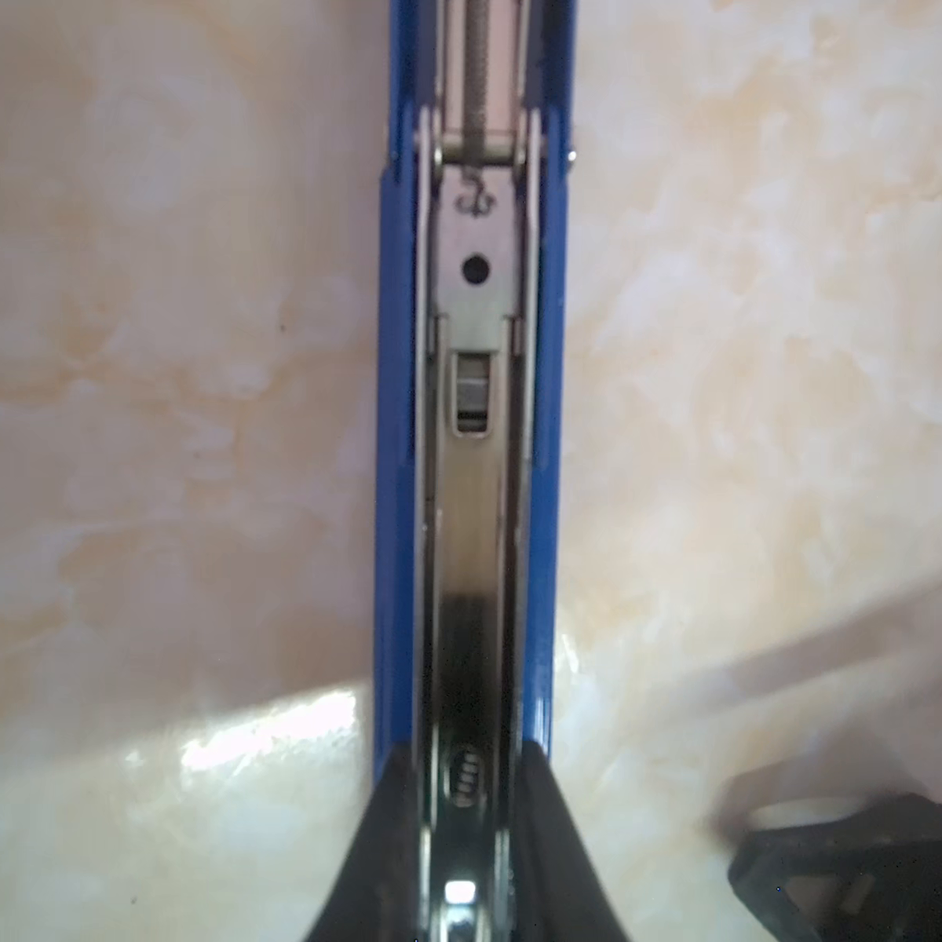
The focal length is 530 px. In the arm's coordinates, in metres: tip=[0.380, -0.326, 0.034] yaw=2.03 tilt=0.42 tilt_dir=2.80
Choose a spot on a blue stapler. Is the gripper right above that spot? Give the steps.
Blue stapler: at (469, 865)
Going straight down, the gripper lands at: (459, 775)
Offset right in the image ≈ -0.002 m
Offset up in the image ≈ -0.006 m
Image right, in the arm's axes = (cos(yaw), sin(yaw)) = (cos(2.03), sin(2.03)) = (-0.443, 0.896)
Image up, in the arm's axes = (-sin(yaw), cos(yaw)) = (-0.896, -0.443)
Move = offset right · image right + offset up · image up = -0.002 · (-0.443, 0.896) + (-0.006) · (-0.896, -0.443) = (0.006, 0.001) m
New position = tip + move = (0.380, -0.326) + (0.006, 0.001) = (0.386, -0.325) m
Distance to move = √(0.006² + 0.001²) = 0.006 m
Lined up (within 0.02 m)? 0.006 < 0.02, so yes
